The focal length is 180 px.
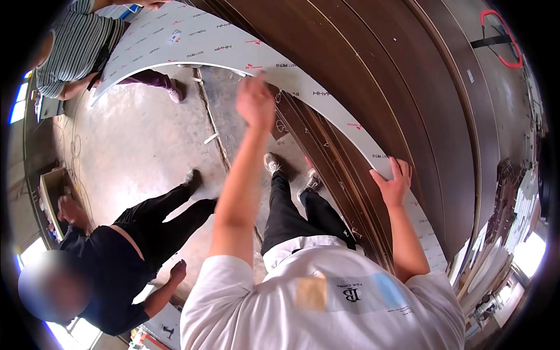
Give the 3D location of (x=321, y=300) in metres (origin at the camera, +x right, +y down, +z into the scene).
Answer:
(0.060, 0.182, 0.215)

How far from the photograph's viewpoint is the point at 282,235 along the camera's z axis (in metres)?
0.63

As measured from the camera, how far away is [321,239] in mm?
591

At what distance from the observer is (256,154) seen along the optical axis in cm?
40.9

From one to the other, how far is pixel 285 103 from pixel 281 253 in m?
0.48

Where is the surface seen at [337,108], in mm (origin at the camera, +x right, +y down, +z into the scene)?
(149, -178, 423)

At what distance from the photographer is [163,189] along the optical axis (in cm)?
147.7

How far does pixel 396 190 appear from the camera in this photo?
0.42 metres

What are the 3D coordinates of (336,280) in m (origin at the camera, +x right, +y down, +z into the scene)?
(0.105, 0.193, 0.285)

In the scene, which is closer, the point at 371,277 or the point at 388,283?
the point at 388,283

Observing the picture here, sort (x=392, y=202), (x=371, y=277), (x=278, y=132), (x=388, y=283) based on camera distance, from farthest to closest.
(x=278, y=132)
(x=392, y=202)
(x=371, y=277)
(x=388, y=283)

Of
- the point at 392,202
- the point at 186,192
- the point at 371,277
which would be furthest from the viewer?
the point at 186,192

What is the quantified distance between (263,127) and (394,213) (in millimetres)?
428

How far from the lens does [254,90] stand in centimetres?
37.6

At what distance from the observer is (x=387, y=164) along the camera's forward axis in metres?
0.45

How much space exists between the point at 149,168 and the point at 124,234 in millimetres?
1099

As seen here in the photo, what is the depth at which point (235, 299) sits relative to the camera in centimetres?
20.8

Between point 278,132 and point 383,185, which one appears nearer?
point 383,185

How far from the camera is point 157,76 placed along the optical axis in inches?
35.89

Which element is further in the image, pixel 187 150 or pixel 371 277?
pixel 187 150

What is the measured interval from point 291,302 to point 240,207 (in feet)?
0.73

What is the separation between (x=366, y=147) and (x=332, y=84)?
0.642 feet

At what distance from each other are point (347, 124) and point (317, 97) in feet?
0.35
